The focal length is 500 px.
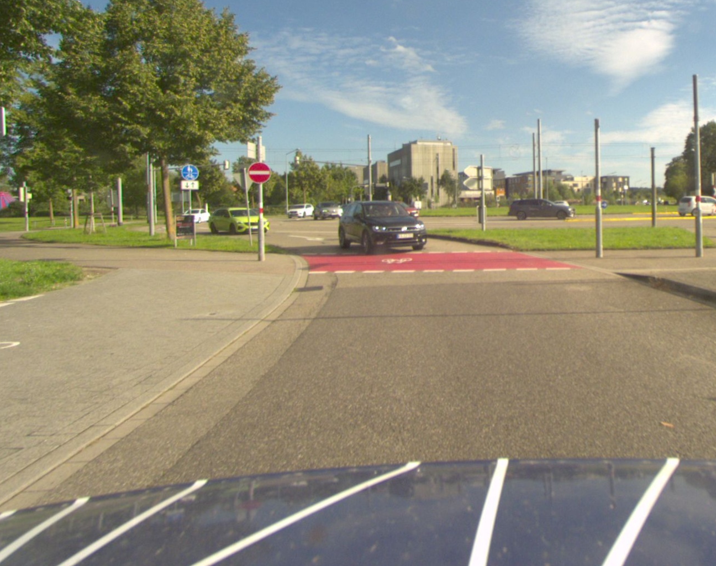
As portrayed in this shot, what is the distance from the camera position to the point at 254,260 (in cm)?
1628

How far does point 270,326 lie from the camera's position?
26.2 feet

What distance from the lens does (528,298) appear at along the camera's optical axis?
8171mm

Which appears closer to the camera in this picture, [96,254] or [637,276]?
[637,276]

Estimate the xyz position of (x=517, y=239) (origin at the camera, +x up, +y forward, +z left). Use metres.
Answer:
(1.51, 17.59, -5.80)

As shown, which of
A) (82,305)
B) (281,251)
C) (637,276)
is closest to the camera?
(637,276)

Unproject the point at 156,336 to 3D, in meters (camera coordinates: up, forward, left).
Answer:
(-0.62, 7.71, 2.41)

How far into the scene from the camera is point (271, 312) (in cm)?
894

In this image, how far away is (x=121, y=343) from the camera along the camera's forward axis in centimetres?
757

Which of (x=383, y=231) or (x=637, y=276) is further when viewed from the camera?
(x=383, y=231)

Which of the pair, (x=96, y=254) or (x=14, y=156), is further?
(x=14, y=156)

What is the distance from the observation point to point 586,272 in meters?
10.4

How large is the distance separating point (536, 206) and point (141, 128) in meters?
22.5

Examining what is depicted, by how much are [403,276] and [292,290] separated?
2385 mm

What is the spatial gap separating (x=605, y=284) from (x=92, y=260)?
15649 millimetres

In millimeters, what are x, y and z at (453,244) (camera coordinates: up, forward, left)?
(1388, 18669, -3618)

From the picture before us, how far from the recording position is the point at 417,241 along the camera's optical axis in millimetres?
15497

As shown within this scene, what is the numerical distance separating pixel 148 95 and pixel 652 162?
19.9 meters

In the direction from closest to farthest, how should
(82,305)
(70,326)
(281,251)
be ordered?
1. (70,326)
2. (82,305)
3. (281,251)

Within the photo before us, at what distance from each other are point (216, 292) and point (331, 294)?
217 centimetres

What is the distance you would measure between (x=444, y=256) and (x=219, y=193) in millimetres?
70523

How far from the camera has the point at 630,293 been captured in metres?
7.86

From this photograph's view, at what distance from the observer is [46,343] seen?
791 centimetres
